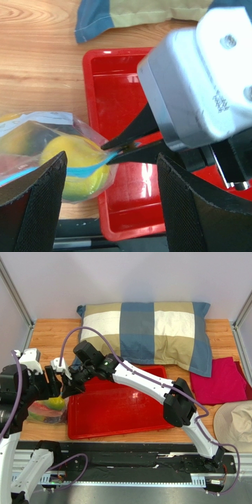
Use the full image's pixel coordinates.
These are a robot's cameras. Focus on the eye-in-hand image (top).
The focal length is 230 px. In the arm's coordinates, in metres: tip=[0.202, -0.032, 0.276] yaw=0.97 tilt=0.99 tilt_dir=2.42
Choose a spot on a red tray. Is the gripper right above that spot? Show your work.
Red tray: pixel (117, 94)
Spot straight below the gripper: (86, 154)
Gap right in the image ≈ 0.056 m
Gap up in the image ≈ 0.113 m
Image right, in the arm's axes = (cos(yaw), sin(yaw)) = (cos(0.97), sin(0.97)) = (0.565, 0.825)
Image up, in the arm's axes = (-sin(yaw), cos(yaw)) = (-0.825, 0.565)
Move = gap right × image right + gap up × image up = 0.056 × (0.565, 0.825) + 0.113 × (-0.825, 0.565) = (-0.062, 0.110) m
Target = tip + move = (0.202, -0.032) + (-0.062, 0.110) = (0.140, 0.078) m
Length of the move = √((-0.062)² + 0.110²) = 0.126 m
Lined up (within 0.02 m)? 0.126 ≥ 0.02, so no
